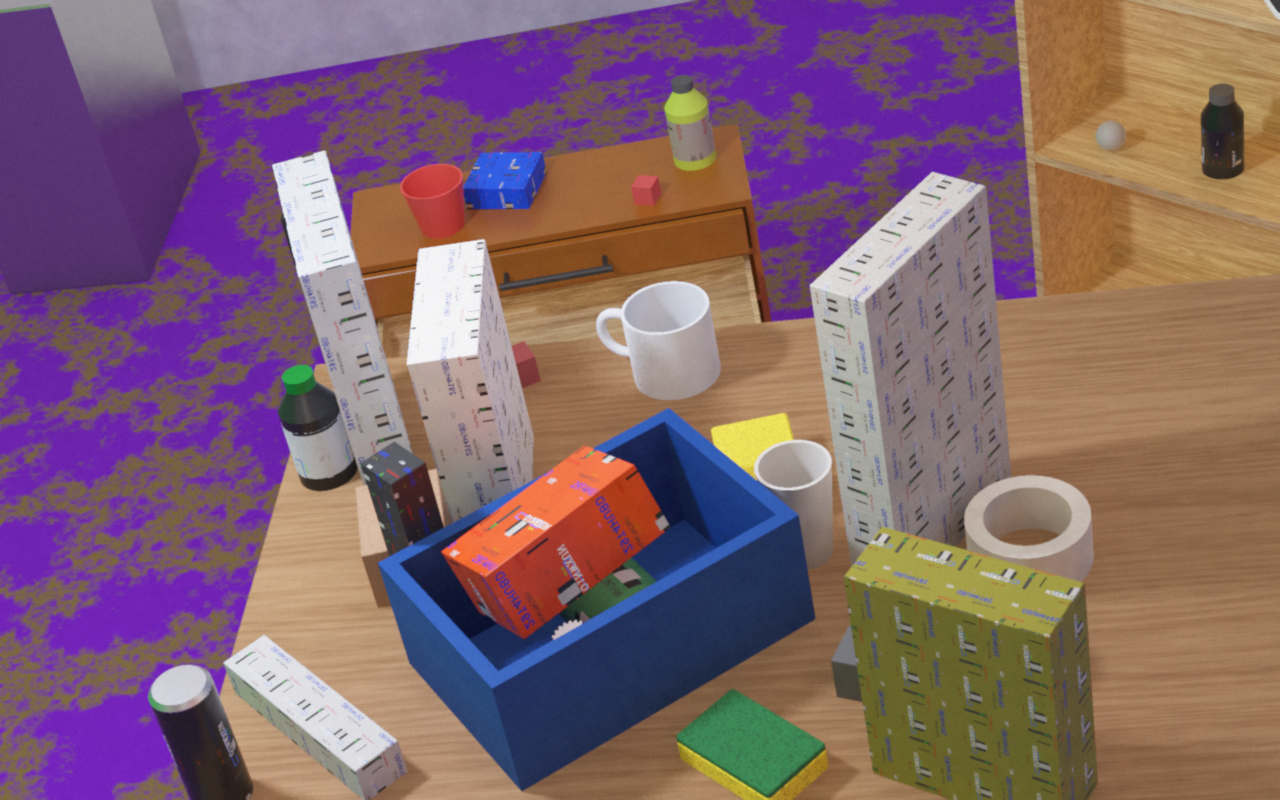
true distance the box seen at (556, 540) to the bottle seen at (315, 431): 0.4 metres.
camera range to the bottle seen at (315, 431): 2.2 metres.
the box seen at (556, 540) observed depth: 1.9 metres.
the point at (824, 406)–the point at (874, 647) distance: 0.5 metres.
the point at (106, 454) distance from viewpoint: 3.7 metres.
the point at (515, 609) distance from lens: 1.9 metres.
